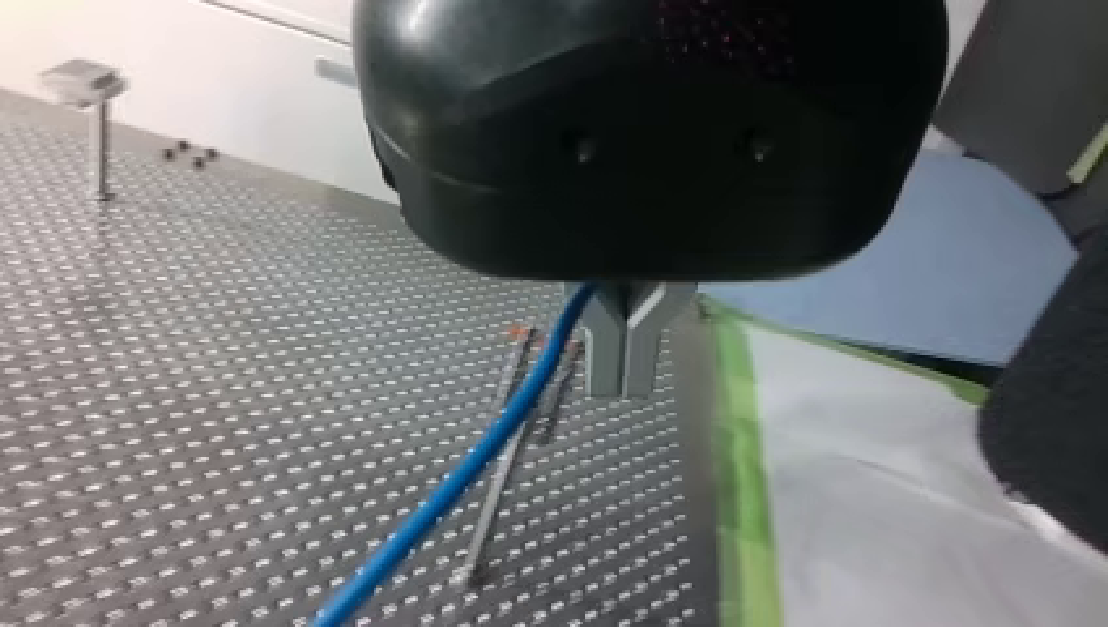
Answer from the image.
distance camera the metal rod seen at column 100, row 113 0.638 m.
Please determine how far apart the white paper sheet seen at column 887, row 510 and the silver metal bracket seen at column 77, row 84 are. 0.706 m.
